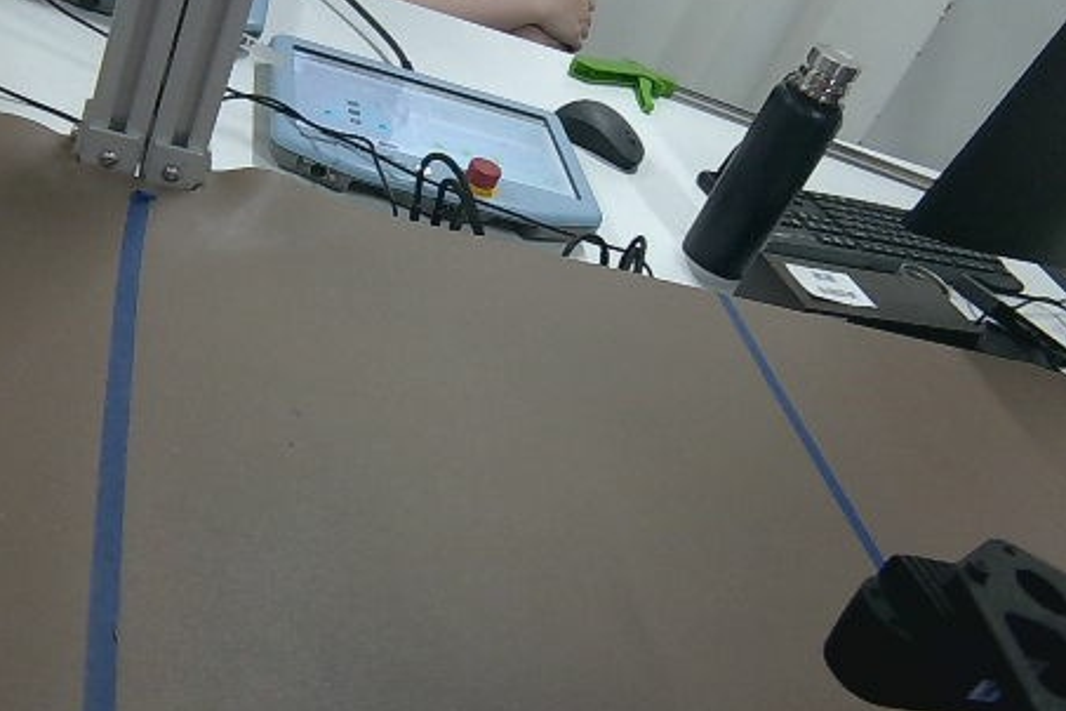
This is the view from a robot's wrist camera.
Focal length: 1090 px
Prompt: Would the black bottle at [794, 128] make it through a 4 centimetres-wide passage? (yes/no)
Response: no

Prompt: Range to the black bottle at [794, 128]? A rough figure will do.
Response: 97 centimetres

